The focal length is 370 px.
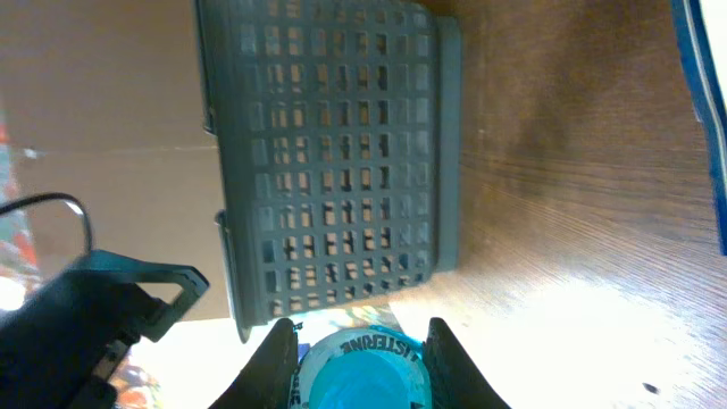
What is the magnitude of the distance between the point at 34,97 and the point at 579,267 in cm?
95.7

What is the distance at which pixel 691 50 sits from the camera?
0.184m

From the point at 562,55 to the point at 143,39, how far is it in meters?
0.783

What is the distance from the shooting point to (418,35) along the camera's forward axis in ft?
1.325

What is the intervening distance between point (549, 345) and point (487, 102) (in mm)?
237

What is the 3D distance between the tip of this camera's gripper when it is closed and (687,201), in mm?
199

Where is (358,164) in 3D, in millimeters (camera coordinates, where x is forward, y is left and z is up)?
(414, 2, 44)

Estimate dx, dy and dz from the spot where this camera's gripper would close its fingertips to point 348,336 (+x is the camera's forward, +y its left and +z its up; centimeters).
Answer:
(-1.5, 0.2, 0.6)

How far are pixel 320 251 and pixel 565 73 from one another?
0.295 m

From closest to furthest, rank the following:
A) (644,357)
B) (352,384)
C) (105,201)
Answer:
(352,384), (644,357), (105,201)

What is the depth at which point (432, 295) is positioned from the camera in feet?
1.917

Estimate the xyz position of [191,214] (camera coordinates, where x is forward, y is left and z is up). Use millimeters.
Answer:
(824, 379, -24)

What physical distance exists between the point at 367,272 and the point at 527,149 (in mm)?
235

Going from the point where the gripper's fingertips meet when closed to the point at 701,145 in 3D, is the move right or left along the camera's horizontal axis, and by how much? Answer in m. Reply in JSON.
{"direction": "right", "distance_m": 0.170}

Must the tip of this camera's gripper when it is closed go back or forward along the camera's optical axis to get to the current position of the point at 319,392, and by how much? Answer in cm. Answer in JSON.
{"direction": "back", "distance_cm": 2.2}

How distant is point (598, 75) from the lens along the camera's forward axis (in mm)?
241

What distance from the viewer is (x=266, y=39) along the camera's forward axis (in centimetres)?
35.6

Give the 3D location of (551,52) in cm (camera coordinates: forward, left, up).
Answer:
(28.2, -14.7, 11.6)

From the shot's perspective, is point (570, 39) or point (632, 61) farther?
point (570, 39)

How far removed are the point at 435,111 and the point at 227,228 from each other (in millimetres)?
265

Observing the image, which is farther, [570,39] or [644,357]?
[570,39]

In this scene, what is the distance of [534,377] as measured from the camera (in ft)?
1.093

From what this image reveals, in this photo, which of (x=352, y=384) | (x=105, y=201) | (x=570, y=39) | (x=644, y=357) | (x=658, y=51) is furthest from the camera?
(x=105, y=201)

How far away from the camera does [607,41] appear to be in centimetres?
23.2

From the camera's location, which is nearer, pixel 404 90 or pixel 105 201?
pixel 404 90

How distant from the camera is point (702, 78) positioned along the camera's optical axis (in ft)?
0.590

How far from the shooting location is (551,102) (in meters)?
0.286
